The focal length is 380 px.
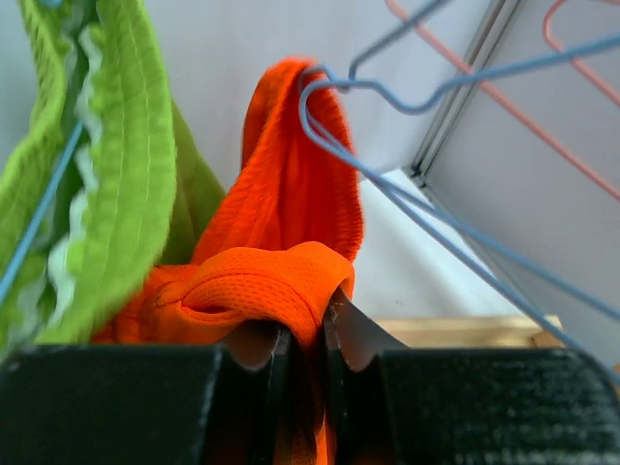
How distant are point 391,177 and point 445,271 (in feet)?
0.69

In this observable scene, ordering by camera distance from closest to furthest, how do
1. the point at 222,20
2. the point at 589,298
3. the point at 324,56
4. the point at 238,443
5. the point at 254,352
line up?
1. the point at 238,443
2. the point at 254,352
3. the point at 222,20
4. the point at 324,56
5. the point at 589,298

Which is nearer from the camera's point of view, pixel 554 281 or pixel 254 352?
pixel 254 352

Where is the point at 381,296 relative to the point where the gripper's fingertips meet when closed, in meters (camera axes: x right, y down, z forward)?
(0.108, 0.077, 0.401)

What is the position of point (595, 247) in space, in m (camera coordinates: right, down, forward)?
(0.407, 0.022, 0.524)

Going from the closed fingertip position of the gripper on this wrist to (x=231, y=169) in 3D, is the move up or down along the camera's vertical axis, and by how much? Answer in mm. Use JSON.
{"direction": "up", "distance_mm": 103}

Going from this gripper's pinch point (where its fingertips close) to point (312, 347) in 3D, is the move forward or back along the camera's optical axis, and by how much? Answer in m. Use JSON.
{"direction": "back", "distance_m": 0.052}

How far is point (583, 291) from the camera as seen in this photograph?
55.2 cm

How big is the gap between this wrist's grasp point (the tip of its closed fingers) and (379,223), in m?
0.50

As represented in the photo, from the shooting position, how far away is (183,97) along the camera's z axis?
39.0 cm

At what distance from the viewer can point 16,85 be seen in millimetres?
306

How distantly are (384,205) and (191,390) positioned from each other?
64.2cm

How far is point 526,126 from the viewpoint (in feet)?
1.83

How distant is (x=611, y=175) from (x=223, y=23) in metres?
0.51

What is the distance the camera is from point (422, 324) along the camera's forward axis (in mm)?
478

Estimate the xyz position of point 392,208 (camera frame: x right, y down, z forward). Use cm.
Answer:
(14.6, -4.1, 65.5)

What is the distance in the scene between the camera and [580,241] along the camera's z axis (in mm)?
537

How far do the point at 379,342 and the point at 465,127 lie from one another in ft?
2.18

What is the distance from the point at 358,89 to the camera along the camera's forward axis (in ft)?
1.71

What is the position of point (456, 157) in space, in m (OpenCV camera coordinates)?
(0.272, -0.138, 0.689)

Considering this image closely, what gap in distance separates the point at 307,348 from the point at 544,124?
58.5 centimetres

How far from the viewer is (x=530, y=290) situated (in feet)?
2.02

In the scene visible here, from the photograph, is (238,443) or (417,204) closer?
(238,443)

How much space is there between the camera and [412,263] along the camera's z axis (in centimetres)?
59.3

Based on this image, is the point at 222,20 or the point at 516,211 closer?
the point at 222,20

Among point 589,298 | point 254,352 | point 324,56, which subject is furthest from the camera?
point 589,298

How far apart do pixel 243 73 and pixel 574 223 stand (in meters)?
0.50
